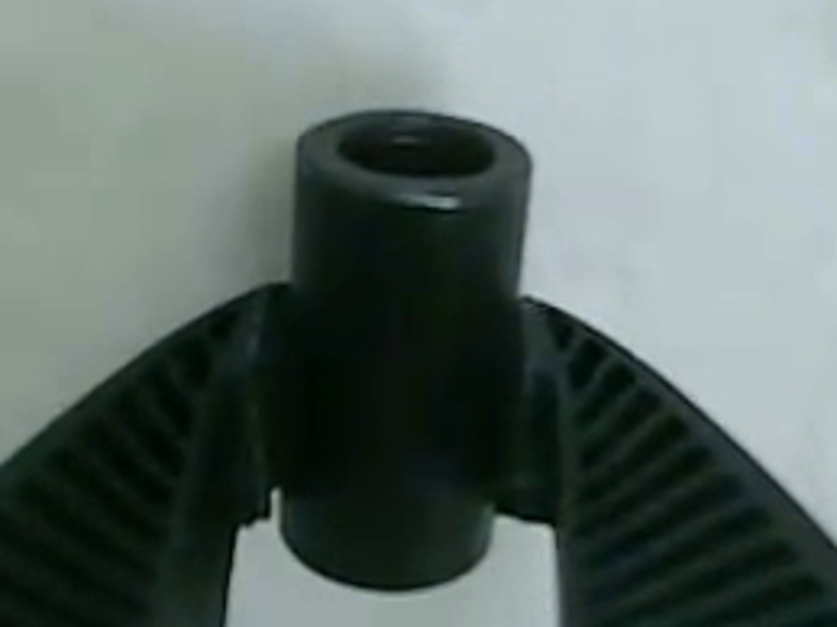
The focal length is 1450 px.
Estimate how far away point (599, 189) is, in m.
0.127
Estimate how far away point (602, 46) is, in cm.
12.3
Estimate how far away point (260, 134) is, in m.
0.124
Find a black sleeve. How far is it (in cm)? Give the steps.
Location: (402, 298)
Opposite edges: (395, 110), (404, 589)
Apparent size = sqrt((404 - 395)^2 + (589 - 110)^2) = 479 px
Physical size: about 4.0 cm
Distance from the camera = focal length * physical size / apparent size = 1450 * 4.0 / 479 = 12.1 cm
